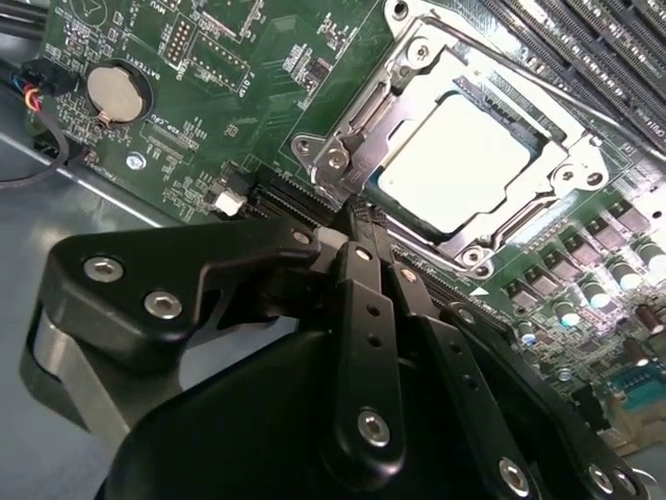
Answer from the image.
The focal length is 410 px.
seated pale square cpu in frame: Yes.
